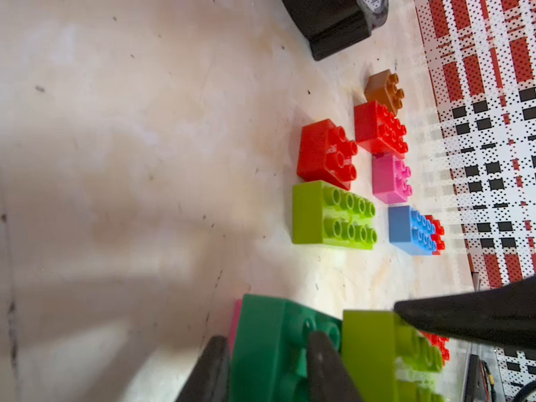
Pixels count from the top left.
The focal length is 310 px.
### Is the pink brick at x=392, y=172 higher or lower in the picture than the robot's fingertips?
The pink brick at x=392, y=172 is higher in the picture.

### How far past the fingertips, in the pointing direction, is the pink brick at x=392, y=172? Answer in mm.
It's 170 mm.

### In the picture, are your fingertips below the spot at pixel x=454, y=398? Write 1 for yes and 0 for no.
0.

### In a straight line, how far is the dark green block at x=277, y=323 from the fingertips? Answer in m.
Something like 0.008 m.

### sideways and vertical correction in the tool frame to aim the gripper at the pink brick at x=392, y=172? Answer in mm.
It's 108 mm to the right and 27 mm down in the gripper's frame.

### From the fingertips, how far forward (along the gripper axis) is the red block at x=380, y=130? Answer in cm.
The red block at x=380, y=130 is 17.1 cm ahead.

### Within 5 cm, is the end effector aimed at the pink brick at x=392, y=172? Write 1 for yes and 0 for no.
0

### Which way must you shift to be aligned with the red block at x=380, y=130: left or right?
Should be right.

